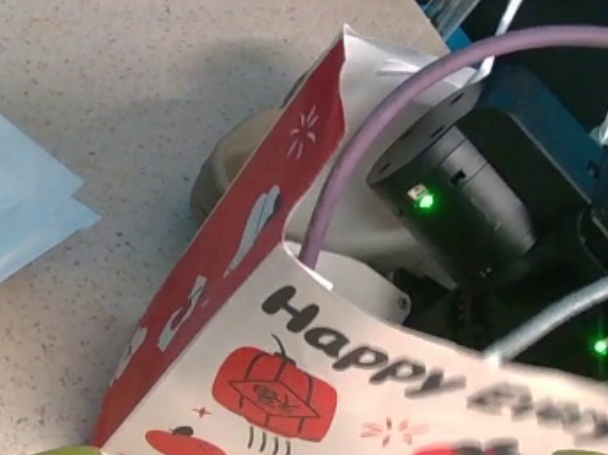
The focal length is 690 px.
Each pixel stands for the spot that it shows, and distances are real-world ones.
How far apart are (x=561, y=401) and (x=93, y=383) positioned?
28.9cm

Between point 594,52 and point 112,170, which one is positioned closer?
point 112,170

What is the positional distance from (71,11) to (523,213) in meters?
0.463

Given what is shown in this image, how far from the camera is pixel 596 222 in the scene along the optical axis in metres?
0.224

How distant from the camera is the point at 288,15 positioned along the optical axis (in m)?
0.718

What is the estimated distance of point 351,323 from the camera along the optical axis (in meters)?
0.198

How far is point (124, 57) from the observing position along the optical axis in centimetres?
57.3

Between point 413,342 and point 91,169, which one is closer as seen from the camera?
point 413,342

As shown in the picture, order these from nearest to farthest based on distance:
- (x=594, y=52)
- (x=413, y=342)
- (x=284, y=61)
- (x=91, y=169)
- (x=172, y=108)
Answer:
(x=413, y=342) → (x=91, y=169) → (x=172, y=108) → (x=284, y=61) → (x=594, y=52)

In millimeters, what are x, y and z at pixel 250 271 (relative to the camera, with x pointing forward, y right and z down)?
(202, -15, 13)

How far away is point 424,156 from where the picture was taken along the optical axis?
23.3 centimetres

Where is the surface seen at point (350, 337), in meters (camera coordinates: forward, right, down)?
(0.204, 0.014, 0.032)

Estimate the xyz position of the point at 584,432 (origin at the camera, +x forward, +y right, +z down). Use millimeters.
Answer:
(224, 92, 68)

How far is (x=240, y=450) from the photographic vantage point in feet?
0.941

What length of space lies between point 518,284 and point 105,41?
0.440m

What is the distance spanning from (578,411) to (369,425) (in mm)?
70

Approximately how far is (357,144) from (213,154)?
9.06 inches

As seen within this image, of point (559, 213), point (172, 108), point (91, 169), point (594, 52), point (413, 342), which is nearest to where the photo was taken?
point (413, 342)

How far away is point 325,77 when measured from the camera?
25.2 cm

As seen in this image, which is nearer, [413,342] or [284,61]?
[413,342]

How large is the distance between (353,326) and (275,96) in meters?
0.463

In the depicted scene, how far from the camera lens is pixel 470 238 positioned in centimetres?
24.3

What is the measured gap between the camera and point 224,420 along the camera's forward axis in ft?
0.880
